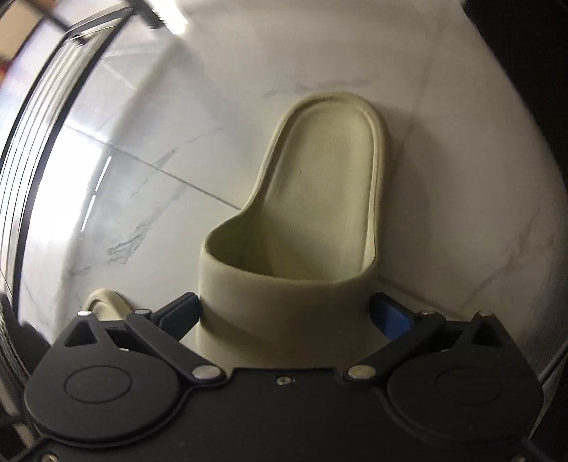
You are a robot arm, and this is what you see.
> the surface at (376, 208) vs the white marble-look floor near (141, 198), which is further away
the white marble-look floor near (141, 198)
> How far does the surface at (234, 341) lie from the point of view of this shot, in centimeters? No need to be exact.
approx. 11 centimeters
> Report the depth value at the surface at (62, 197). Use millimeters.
approx. 239 millimeters
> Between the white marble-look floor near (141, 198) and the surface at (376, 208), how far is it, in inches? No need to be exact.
approx. 7 inches
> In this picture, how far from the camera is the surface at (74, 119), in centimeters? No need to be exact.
approx. 26 centimeters
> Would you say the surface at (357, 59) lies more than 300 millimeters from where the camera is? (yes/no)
no
